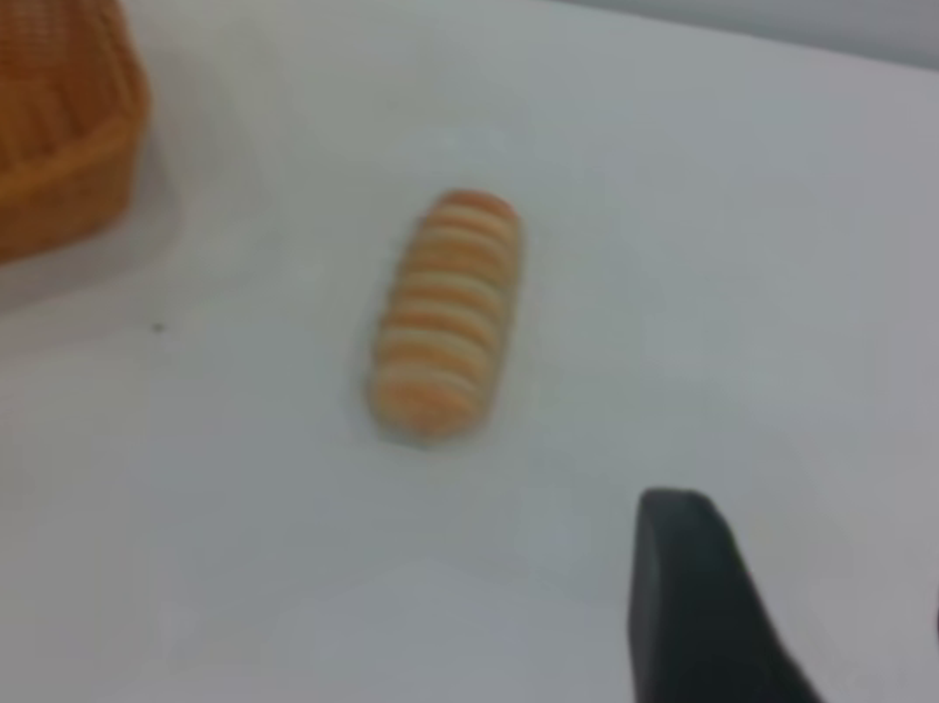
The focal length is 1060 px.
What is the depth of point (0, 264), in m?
0.574
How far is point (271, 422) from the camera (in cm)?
52.6
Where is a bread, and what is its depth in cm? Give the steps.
Location: (445, 322)
Edges: (390, 299), (506, 330)
Apparent span = √((506 − 390)² + (330 − 299)²) = 120 px
Actual span ≈ 6.0 cm
Distance = focal length × actual span ÷ apparent span = 1060 × 6.0 ÷ 120 = 53.0 cm
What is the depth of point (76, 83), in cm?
61.3
